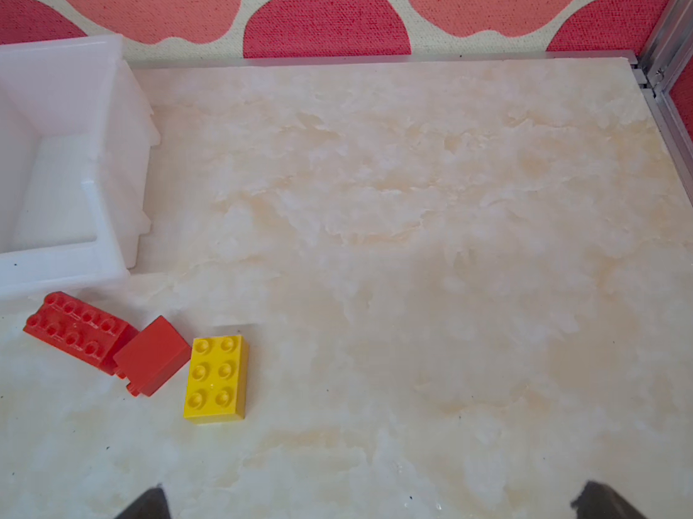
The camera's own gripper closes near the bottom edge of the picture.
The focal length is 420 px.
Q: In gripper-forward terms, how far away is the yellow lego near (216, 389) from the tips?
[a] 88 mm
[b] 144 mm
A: b
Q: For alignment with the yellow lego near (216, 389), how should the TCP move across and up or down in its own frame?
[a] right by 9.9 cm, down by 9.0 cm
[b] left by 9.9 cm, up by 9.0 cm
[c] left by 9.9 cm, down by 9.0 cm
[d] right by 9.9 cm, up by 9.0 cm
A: c
